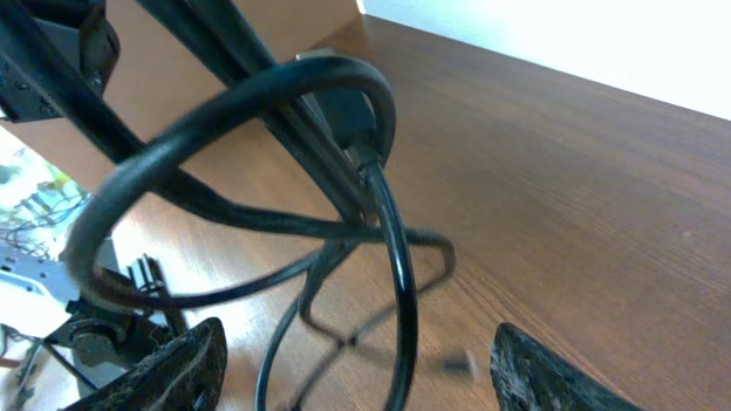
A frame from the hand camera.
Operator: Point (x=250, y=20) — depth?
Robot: About 0.888m.
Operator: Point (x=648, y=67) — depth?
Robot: About 0.539m.
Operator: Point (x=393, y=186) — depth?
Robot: About 0.603m.
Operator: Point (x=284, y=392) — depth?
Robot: About 0.445m.
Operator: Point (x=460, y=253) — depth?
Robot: About 0.492m.
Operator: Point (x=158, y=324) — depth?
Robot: About 0.521m.
